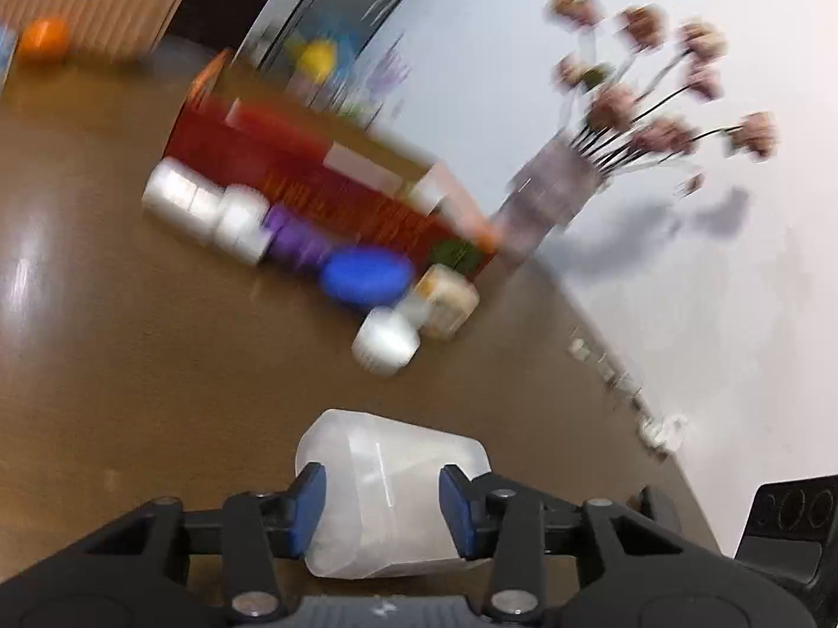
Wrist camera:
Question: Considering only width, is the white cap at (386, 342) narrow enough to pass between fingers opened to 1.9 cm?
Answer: no

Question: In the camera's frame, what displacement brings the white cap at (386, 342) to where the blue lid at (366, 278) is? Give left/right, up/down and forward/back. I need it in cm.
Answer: left: 1.4 cm, up: 4.7 cm and forward: 1.8 cm

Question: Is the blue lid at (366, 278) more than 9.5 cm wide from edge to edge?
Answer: no

